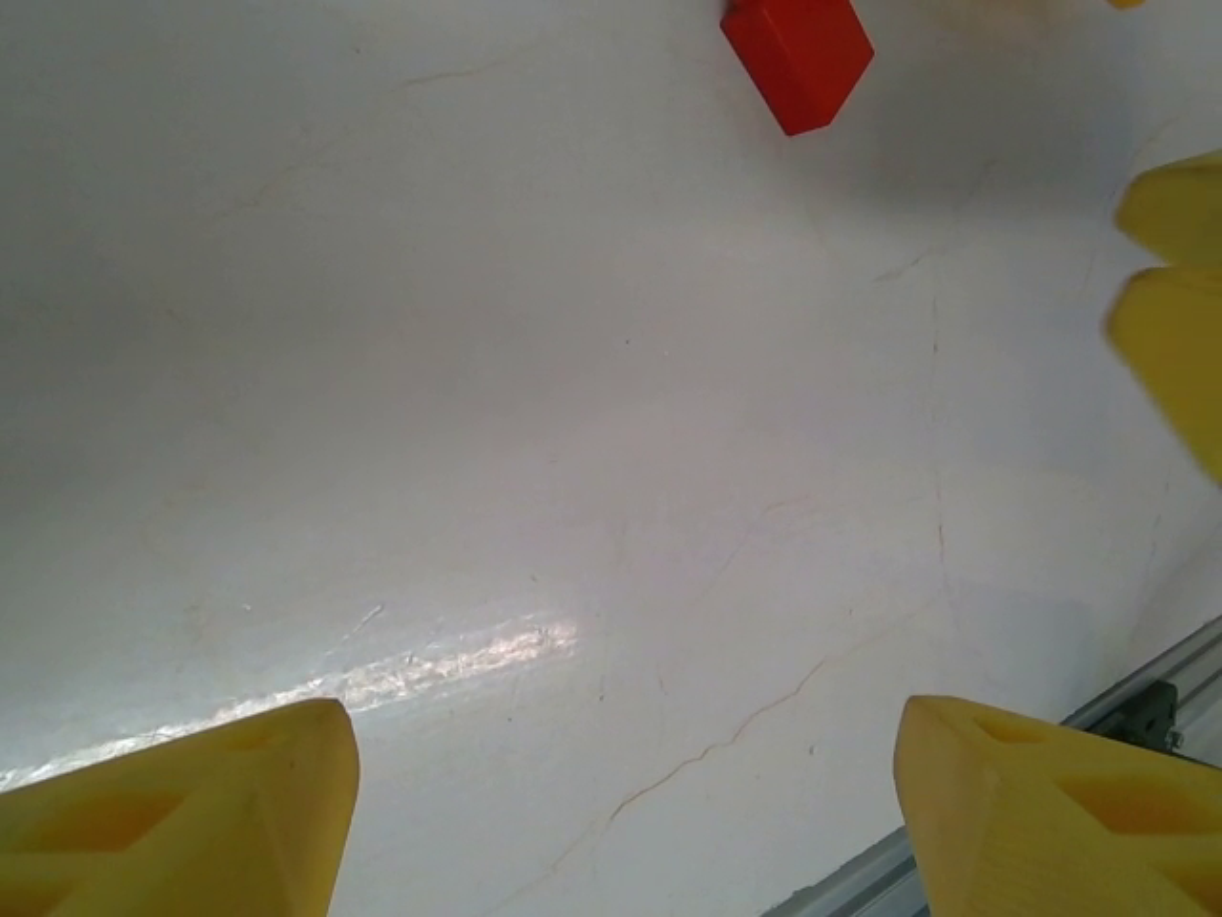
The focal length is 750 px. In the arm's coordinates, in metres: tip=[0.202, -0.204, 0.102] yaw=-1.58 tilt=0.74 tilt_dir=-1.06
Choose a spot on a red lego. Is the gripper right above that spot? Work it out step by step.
Red lego: at (804, 48)
Where the gripper would land: (373, 589)
Gap right in the picture ≈ 0.118 m
Gap up in the picture ≈ 0.132 m
Picture right, in the arm's axes = (cos(yaw), sin(yaw)) = (cos(-1.58), sin(-1.58)) = (-0.009, -1.000)
Picture up, in the arm's axes = (-sin(yaw), cos(yaw)) = (1.000, -0.009)
Move = gap right × picture right + gap up × picture up = 0.118 × (-0.009, -1.000) + 0.132 × (1.000, -0.009) = (0.131, -0.119) m
Goal = tip + move = (0.202, -0.204) + (0.131, -0.119) = (0.333, -0.323) m
Length of the move = √(0.131² + (-0.119)²) = 0.177 m
Lined up (within 0.02 m)? 0.177 ≥ 0.02, so no
